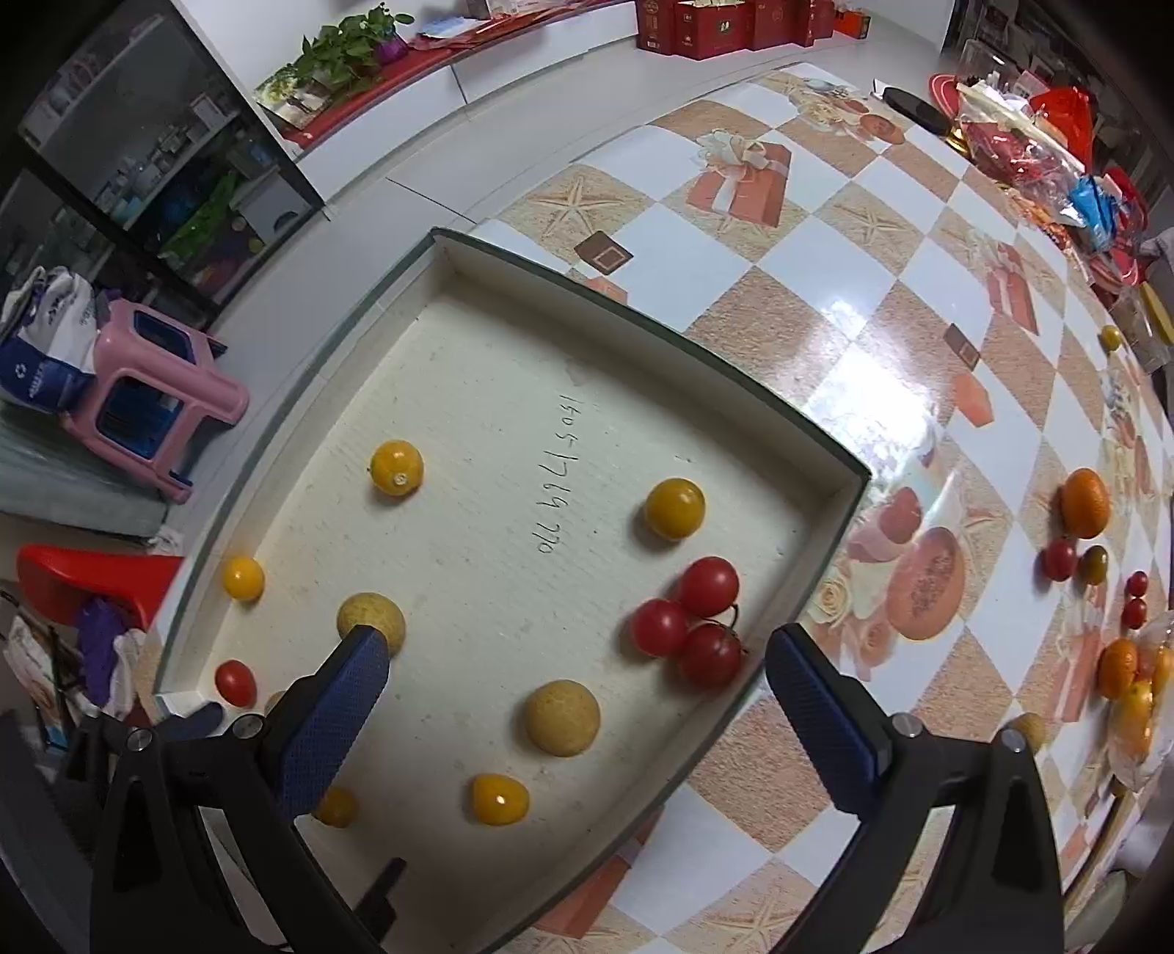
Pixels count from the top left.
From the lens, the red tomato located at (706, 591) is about 14.4 cm away.
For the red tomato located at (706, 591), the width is 2.1 cm.
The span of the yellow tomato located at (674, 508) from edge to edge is 2.2 cm.
